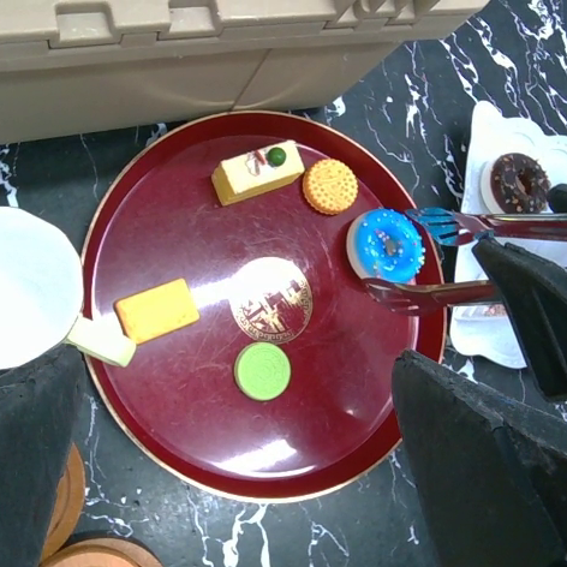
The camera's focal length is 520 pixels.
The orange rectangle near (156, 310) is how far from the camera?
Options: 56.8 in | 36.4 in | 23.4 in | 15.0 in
15.0 in
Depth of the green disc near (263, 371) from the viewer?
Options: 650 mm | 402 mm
402 mm
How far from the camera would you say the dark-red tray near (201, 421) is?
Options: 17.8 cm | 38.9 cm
38.9 cm
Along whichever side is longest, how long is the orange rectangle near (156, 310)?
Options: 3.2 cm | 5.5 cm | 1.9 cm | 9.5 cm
5.5 cm
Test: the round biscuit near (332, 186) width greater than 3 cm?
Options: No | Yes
Yes
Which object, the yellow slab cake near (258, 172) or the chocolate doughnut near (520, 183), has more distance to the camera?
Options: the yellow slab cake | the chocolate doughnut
the chocolate doughnut
